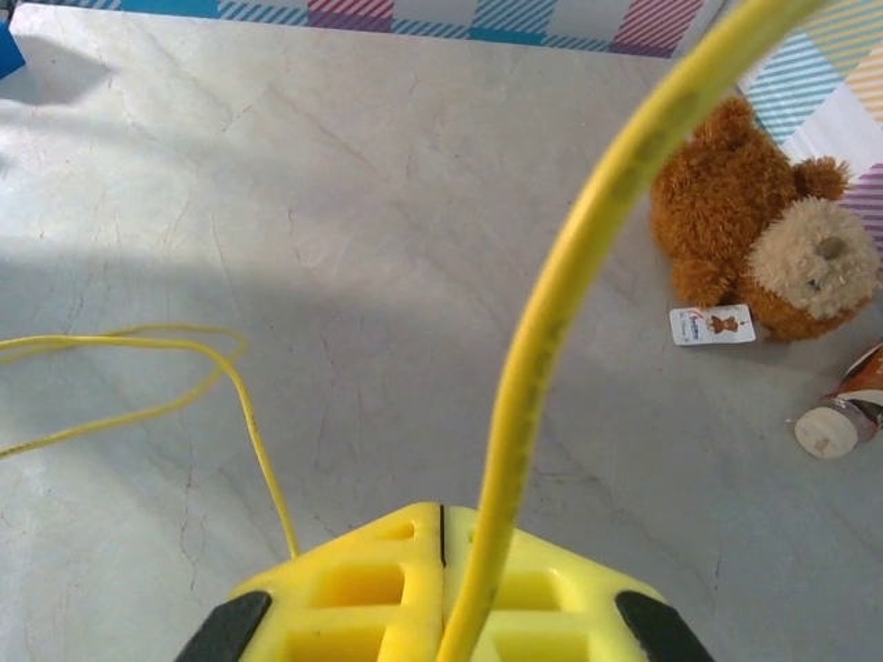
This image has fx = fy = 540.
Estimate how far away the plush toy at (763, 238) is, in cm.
39.6
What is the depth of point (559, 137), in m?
0.499
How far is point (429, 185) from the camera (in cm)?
43.5
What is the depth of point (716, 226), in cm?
38.9
